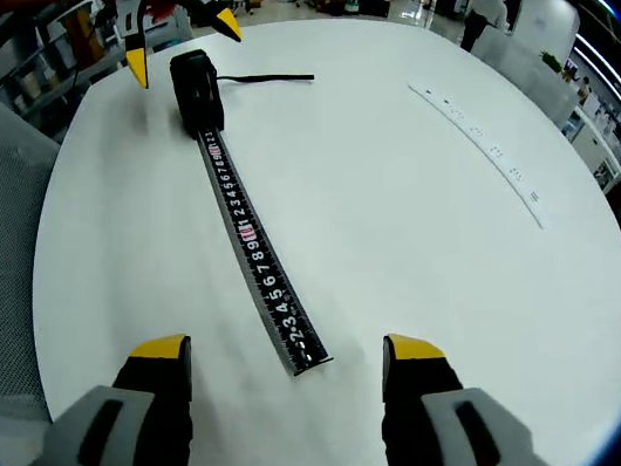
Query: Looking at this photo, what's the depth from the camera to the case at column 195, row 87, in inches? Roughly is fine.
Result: 8
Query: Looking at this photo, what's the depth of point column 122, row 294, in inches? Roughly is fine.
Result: 6
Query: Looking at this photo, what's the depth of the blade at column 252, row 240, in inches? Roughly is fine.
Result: 7
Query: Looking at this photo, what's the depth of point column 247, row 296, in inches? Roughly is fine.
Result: 6
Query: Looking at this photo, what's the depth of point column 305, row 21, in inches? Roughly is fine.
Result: 20
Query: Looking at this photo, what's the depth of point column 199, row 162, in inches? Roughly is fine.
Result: 9
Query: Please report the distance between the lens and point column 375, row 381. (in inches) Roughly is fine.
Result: 6
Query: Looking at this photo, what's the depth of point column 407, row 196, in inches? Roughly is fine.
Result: 8
